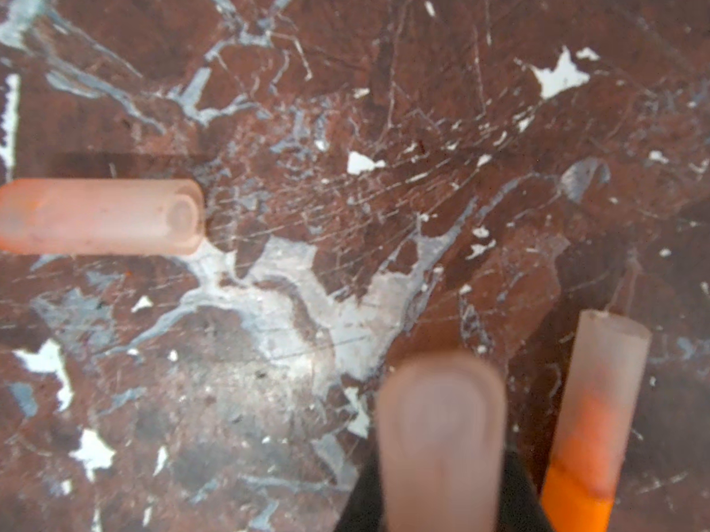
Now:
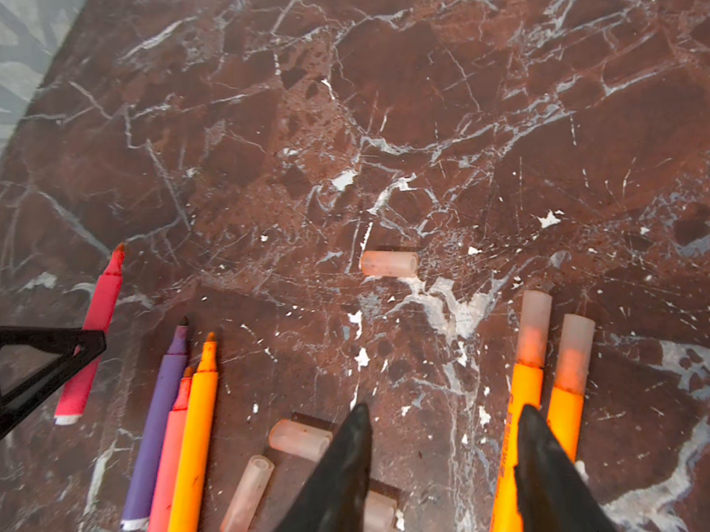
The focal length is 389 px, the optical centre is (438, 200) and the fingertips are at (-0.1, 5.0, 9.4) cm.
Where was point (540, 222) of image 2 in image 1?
[537, 81]
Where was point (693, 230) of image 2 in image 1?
out of view
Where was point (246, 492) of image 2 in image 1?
out of view
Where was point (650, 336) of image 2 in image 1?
out of view
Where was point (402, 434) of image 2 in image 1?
out of view
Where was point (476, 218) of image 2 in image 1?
[363, 68]
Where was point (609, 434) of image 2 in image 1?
[656, 511]
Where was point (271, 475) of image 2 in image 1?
out of view
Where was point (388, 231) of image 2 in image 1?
[83, 107]
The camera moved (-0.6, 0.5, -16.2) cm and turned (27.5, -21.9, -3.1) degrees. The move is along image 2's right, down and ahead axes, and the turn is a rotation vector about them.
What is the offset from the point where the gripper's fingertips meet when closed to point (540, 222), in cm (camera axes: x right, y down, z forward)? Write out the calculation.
Match in image 1: (537, 81)
Lens distortion: small
With the camera's turn undone = (537, 81) rotated by (-27.5, 21.9, 3.1) degrees = (721, 281)
Shift in x = 721 - 540 = 181 px
Pixels from centre = 721 - 438 = 283 px
Depth = (focal length × move right - pixels from centre × move ahead) / shift = (389 × (-0.6) - 283 × (-16.2)) / 181 = (-233.4 - (-4584.6)) / 181 = 4351.2 / 181 = 24.0 cm
Right of the camera = (x - centre x) × depth / focal length = (540 - 438) × 24.0 / 389 = 6.3 cm
Down from the camera = (y - centre y) × depth / focal length = (222 - 200) × 24.0 / 389 = 1.4 cm
Offset = (right, down, depth) - fingertips = (6.3, 1.4, 24.0) - (-0.1, 5.0, 9.4) = (6.4, -3.6, 14.6) cm
Between the fingers? no
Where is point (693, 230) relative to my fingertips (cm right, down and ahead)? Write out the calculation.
Match in image 1: out of view, so can't triangulate
Depth by eye ≈ 20.9 cm
Right of the camera = (x - centre x) × depth / focal length = (693 - 438) × 20.9 / 389 = 13.7 cm
Down from the camera = (y - centre y) × depth / focal length = (230 - 200) × 20.9 / 389 = 1.6 cm
Offset = (right, down, depth) - fingertips = (13.7, 1.6, 20.9) - (-0.1, 5.0, 9.4) = (13.8, -3.4, 11.5) cm
Between the fingers? no
